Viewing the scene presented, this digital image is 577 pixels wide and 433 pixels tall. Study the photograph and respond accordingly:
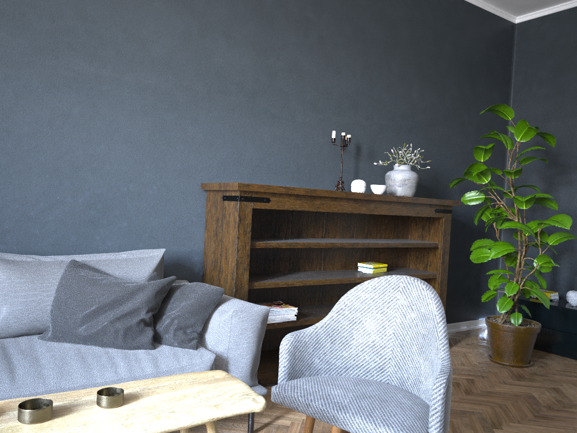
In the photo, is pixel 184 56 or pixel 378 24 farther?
pixel 378 24

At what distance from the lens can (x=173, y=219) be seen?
2.95 metres

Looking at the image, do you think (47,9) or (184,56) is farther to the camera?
(184,56)

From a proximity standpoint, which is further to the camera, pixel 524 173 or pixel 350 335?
pixel 524 173

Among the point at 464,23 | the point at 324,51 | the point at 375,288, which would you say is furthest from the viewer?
the point at 464,23

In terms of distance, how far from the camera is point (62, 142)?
2.58 metres

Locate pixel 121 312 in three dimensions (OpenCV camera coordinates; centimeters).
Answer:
(-70, 37, 211)

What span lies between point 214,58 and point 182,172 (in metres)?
0.73

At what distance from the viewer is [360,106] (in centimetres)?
375

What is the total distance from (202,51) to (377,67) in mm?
1463

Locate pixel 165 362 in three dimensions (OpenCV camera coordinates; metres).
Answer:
(-0.50, 0.57, 2.05)

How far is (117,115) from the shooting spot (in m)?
2.73

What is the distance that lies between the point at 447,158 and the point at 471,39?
3.63ft

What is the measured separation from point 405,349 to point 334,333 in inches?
10.9

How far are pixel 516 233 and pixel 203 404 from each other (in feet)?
10.7

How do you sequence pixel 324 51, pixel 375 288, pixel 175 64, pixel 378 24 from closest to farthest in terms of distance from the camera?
pixel 375 288 < pixel 175 64 < pixel 324 51 < pixel 378 24

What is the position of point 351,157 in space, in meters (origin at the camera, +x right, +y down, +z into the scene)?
(0.47, -0.50, 3.73)

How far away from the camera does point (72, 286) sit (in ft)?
7.13

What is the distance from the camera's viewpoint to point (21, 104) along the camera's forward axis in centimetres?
246

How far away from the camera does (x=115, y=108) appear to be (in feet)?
8.93

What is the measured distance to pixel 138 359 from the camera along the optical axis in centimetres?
203

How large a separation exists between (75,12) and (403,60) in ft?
8.08

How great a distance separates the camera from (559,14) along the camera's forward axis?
4.50 meters
